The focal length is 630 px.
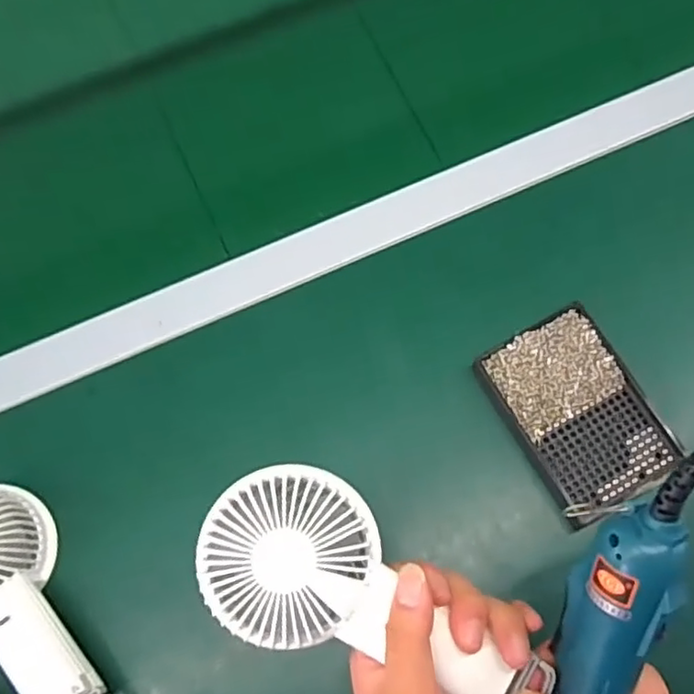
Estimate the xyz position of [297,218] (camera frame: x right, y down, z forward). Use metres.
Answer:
(-0.036, -0.097, 0.537)

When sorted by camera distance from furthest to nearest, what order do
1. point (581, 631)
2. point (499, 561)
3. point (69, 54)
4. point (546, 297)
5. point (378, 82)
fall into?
point (69, 54) > point (378, 82) > point (546, 297) > point (499, 561) > point (581, 631)

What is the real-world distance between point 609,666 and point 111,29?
2.119 feet

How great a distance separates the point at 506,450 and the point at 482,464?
0.78 inches

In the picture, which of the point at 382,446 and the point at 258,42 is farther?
the point at 258,42

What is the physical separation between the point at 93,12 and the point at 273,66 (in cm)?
17.8

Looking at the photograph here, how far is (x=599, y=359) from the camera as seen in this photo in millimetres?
430

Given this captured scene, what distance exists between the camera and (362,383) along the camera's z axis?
44.3 cm

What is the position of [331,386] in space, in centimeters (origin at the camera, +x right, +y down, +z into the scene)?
(-0.8, 3.0, 44.0)

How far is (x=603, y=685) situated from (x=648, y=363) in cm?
25.8

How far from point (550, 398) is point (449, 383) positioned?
0.071 metres

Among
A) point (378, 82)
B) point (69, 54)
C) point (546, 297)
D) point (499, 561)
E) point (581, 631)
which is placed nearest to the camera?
point (581, 631)

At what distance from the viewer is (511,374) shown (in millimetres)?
431

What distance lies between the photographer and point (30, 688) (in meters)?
0.380

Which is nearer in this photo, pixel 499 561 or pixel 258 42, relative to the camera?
pixel 499 561

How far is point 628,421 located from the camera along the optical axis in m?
0.419

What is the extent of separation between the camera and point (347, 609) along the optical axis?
0.279m

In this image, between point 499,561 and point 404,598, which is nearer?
point 404,598

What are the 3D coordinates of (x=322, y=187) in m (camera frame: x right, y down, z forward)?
(-0.016, -0.124, 0.547)

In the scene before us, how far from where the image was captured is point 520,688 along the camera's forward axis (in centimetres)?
27.5

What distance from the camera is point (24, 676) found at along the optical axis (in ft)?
1.257

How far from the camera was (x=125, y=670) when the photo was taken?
1.338 feet
